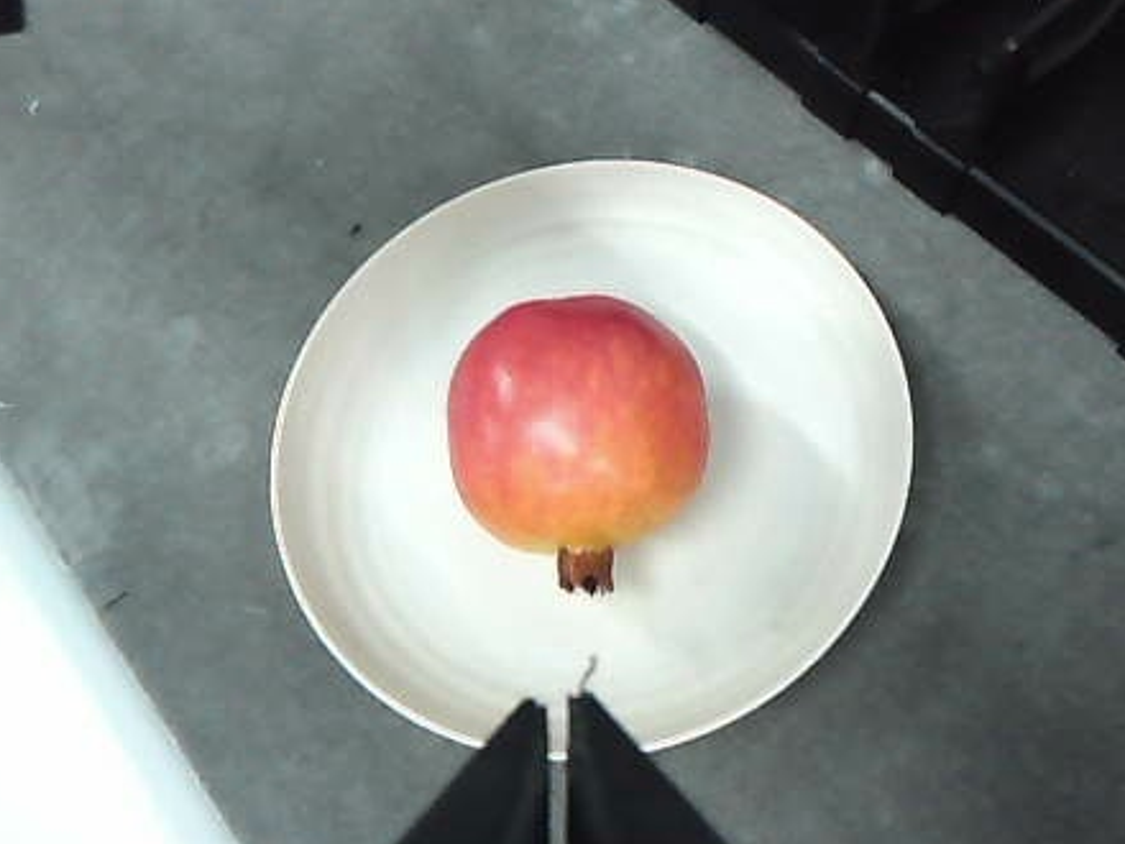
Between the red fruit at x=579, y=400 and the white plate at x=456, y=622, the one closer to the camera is the red fruit.
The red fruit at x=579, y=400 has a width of 76 mm.
